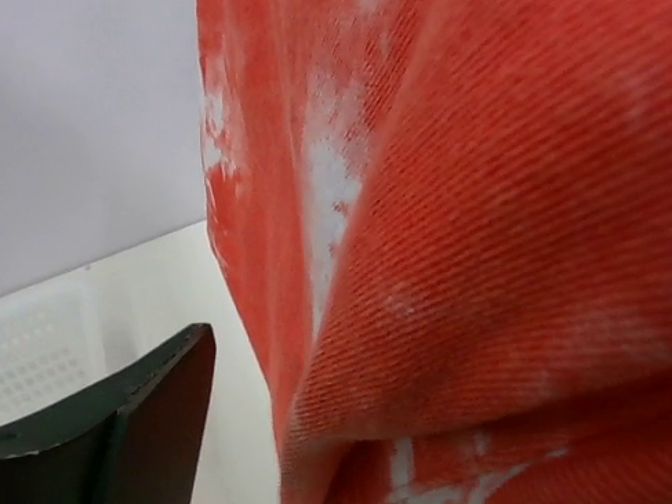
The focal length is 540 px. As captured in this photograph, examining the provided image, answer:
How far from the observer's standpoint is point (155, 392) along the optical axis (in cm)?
9.4

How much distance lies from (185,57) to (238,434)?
0.385m

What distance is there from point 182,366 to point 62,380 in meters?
0.457

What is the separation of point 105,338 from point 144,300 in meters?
0.058

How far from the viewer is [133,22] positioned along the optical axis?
1.726 feet

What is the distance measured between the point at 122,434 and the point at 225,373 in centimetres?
42.0

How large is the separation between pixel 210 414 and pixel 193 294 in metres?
0.158

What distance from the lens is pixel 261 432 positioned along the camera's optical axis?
1.401 feet

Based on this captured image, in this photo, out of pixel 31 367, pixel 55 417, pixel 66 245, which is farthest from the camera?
pixel 66 245

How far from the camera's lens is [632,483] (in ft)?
0.151

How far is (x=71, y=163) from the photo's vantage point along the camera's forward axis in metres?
0.580

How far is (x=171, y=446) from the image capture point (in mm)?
97

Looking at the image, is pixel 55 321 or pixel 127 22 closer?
pixel 55 321

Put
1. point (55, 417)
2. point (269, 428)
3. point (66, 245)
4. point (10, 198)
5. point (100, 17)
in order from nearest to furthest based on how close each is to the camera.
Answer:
point (55, 417), point (269, 428), point (100, 17), point (10, 198), point (66, 245)

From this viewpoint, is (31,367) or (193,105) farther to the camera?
(193,105)

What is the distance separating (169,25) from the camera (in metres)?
0.540

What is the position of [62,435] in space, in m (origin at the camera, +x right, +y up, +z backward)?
(-0.038, -0.026, -0.072)

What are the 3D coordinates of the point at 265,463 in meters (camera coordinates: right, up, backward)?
(-0.054, -0.162, -0.407)

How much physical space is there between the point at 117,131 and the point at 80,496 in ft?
1.905

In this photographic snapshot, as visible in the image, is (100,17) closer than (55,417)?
No

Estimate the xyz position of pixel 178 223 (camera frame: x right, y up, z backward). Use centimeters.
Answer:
(-19.8, 3.6, -67.0)

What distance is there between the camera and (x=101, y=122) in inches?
22.34

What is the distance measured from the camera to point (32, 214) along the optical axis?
59.5 centimetres
